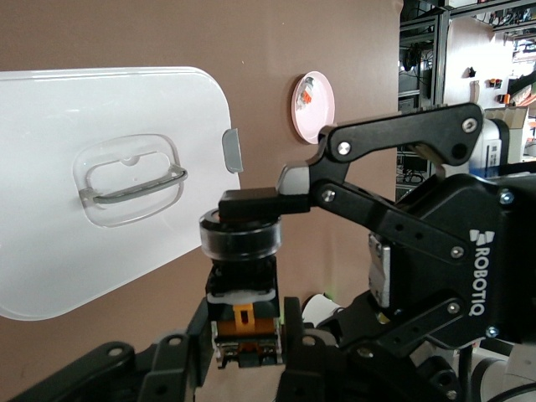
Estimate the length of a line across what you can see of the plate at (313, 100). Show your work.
Physical size: about 18.1 cm
Edge pixels: (313, 71), (313, 143)
Size in the image = 143 - 71 = 72 px
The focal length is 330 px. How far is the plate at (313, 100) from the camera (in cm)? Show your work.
Distance = focal length * physical size / size in the image = 330 * 18.1 / 72 = 83.0 cm
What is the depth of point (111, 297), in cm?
52.7
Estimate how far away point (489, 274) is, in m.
0.149
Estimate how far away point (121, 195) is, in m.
0.333
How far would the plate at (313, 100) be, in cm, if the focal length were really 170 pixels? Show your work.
Distance = focal length * physical size / size in the image = 170 * 18.1 / 72 = 42.7 cm
